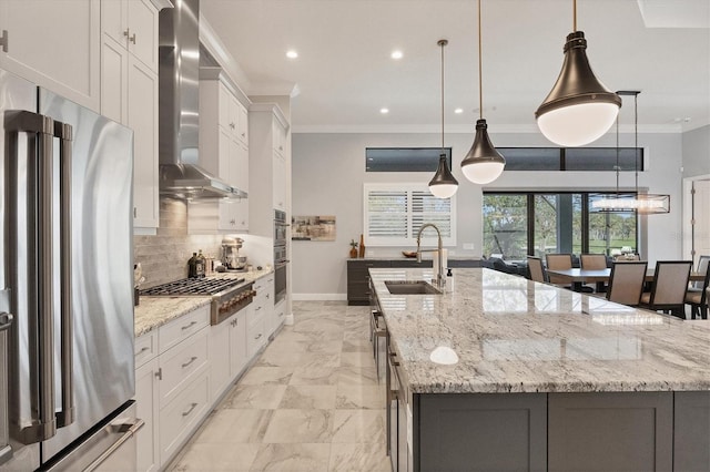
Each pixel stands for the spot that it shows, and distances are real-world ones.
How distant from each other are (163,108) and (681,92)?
22.7 ft

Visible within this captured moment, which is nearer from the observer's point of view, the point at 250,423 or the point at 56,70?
the point at 56,70

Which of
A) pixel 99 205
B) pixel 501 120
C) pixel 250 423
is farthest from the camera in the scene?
pixel 501 120

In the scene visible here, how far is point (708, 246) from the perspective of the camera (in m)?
6.75

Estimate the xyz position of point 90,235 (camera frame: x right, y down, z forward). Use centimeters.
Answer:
(-87, 0, 119)

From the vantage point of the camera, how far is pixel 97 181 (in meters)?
1.22

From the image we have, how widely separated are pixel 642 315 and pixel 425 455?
1416mm

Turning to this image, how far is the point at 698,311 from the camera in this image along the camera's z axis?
5285 mm

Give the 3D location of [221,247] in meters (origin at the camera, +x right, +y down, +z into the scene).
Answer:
(-1.56, 0.14, 4.21)

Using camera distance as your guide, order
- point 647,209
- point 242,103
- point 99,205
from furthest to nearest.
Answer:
point 647,209, point 242,103, point 99,205

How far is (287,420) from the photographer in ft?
8.23

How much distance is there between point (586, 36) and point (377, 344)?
3.94 meters

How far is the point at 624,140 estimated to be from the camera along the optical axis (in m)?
7.05

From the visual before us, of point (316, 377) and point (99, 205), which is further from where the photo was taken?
point (316, 377)

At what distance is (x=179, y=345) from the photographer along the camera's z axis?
2.01 meters

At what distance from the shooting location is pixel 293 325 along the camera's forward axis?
5.10 meters

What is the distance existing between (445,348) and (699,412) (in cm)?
66

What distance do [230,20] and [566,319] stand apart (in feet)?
12.5

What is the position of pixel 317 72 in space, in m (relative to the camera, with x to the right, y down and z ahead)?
(-0.48, -2.13, 4.68)

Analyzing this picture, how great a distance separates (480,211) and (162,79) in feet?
19.2

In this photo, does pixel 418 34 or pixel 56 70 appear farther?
pixel 418 34

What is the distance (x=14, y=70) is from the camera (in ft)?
3.97

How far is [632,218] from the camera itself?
23.6 feet
